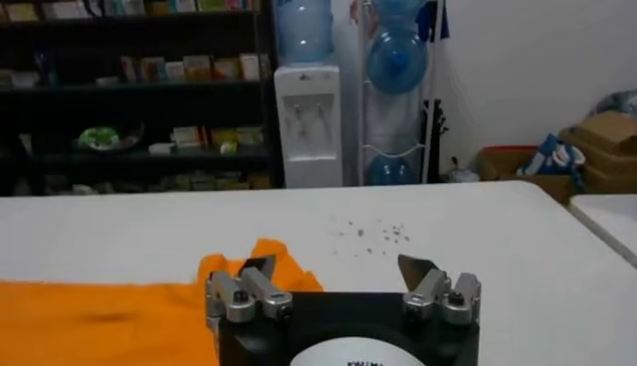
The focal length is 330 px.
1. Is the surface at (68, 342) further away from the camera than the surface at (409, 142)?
No.
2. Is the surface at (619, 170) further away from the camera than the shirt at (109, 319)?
Yes.
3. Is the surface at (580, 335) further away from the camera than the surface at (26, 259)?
No.
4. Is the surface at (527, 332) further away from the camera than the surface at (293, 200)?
No.
